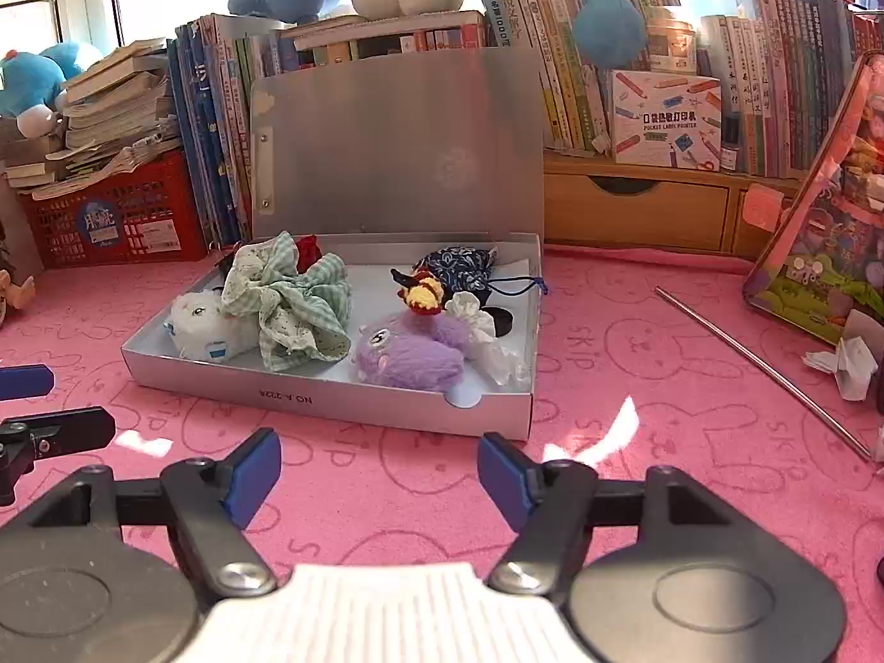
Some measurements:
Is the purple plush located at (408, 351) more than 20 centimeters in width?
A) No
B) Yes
A)
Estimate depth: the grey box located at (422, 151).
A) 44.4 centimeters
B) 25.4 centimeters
A)
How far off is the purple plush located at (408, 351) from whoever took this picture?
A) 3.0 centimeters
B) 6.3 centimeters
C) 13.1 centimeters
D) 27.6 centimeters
D)
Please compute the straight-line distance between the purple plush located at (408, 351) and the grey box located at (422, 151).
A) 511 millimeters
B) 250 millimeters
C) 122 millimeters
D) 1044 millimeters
B)
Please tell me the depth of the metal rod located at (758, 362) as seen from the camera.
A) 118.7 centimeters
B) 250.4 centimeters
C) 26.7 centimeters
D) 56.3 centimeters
C)
